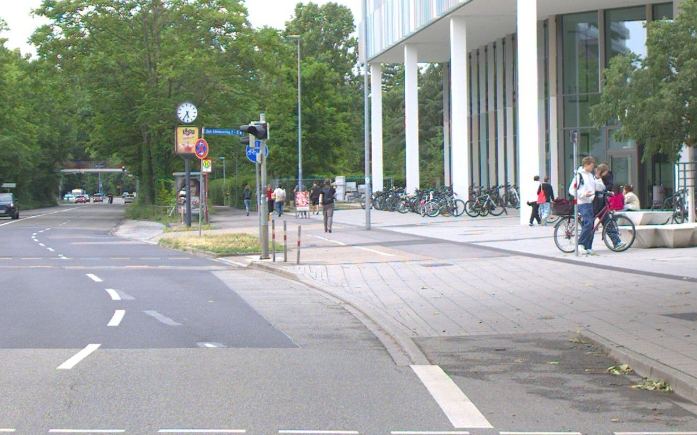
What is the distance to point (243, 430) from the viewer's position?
1236 centimetres

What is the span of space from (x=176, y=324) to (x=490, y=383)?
745 cm

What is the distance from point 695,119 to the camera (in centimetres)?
4769

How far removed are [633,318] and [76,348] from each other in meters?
6.18

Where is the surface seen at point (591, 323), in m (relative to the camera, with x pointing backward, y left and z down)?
(-20.78, -2.59, 1.13)

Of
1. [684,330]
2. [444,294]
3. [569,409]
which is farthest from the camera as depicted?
[444,294]

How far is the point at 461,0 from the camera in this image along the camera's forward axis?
2994 inches

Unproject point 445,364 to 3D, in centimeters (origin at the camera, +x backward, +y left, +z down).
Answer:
(-1718, -86, 129)

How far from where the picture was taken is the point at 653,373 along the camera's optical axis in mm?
16328

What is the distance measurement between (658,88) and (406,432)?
36.6m

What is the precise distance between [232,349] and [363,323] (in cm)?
417

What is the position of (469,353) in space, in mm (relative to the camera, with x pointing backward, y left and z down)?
(-17970, -1117, 1247)

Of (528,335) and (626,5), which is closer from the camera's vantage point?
(528,335)

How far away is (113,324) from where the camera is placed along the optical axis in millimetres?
22173

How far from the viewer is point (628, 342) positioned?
60.3 feet

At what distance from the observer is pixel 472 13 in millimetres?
77814

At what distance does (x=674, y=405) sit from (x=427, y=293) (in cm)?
1425

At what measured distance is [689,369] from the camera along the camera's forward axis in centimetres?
1565

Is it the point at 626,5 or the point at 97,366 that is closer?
the point at 97,366

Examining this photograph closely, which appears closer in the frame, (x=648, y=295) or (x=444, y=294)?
(x=648, y=295)

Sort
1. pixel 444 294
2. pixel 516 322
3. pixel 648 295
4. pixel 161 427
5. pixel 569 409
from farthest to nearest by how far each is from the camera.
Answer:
pixel 444 294 → pixel 648 295 → pixel 516 322 → pixel 569 409 → pixel 161 427

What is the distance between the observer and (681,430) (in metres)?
12.5

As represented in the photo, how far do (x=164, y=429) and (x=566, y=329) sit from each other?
27.9 feet
